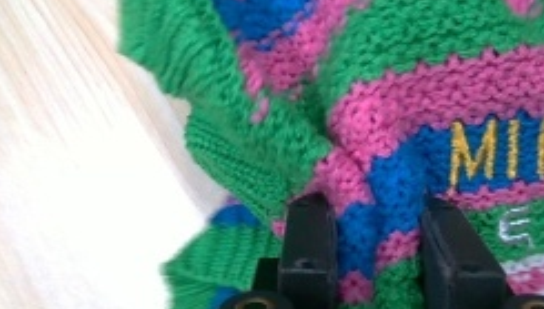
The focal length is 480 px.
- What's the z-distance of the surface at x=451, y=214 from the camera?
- approximately 85 millimetres
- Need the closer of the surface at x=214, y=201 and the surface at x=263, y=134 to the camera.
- the surface at x=263, y=134
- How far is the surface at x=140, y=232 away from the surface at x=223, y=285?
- approximately 53 millimetres
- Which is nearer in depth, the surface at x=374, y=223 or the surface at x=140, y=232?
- the surface at x=374, y=223
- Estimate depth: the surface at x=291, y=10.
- approximately 114 millimetres
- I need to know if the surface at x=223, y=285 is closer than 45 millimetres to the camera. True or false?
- false
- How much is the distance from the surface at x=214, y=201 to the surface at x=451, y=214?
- approximately 79 millimetres
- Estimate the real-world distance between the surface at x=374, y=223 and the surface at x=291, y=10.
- approximately 55 millimetres
